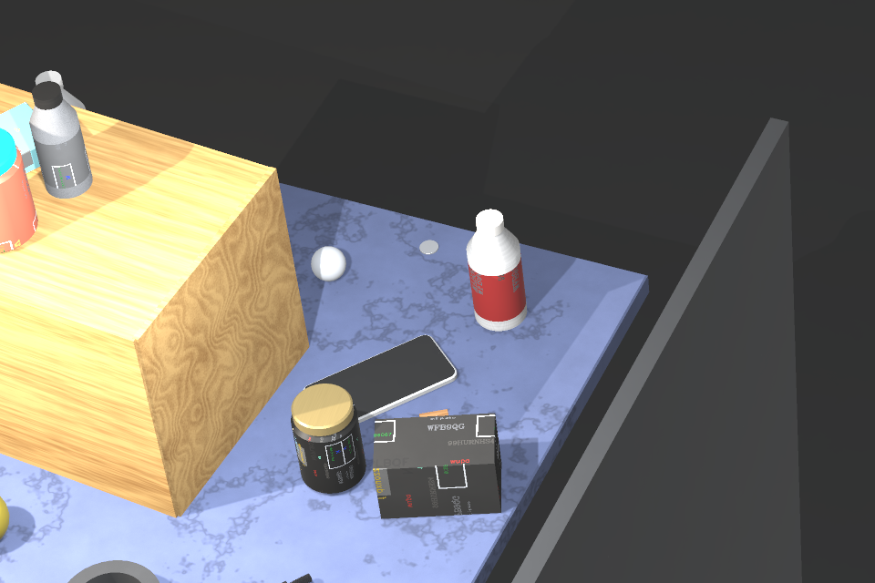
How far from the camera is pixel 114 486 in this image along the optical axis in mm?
3386

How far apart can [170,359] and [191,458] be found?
0.492 ft

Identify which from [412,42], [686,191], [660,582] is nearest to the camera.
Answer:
[660,582]

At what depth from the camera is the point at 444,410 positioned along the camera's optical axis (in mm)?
3395

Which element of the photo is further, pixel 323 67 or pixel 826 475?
pixel 323 67

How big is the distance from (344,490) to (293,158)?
148.9 centimetres

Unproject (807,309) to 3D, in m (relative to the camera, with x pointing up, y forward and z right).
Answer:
(-0.025, 4.457, 0.520)

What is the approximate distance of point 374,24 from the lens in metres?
4.99

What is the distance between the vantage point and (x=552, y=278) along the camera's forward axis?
11.690 feet

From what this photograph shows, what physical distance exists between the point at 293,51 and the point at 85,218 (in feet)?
5.53

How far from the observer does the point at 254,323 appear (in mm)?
3391

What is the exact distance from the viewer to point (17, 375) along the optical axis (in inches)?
131.08

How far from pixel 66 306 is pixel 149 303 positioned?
86mm

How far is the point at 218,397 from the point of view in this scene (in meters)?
3.37

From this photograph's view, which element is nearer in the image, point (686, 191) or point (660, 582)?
point (660, 582)

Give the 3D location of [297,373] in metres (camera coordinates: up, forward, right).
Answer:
(-0.091, 3.498, -0.155)

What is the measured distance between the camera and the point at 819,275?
14.768ft
